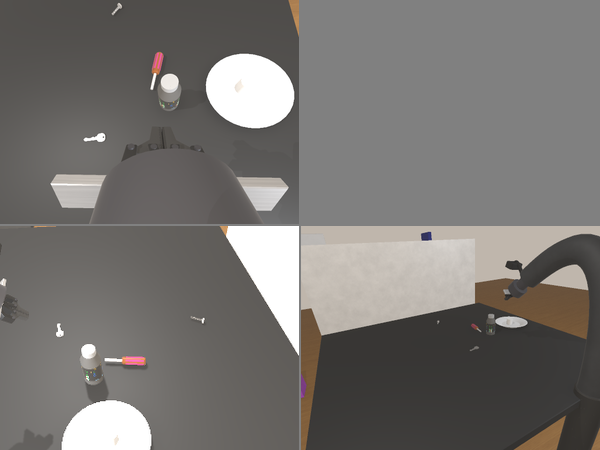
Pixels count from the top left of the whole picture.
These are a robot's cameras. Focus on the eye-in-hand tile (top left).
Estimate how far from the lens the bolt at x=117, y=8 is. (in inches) ~16.9 in
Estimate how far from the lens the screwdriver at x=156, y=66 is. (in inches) ~13.6 in
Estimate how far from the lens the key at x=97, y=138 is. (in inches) ~13.0 in
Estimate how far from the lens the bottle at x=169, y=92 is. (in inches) ~9.9 in
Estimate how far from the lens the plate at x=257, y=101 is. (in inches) ~12.3 in
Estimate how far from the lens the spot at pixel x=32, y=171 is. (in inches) ~12.9 in
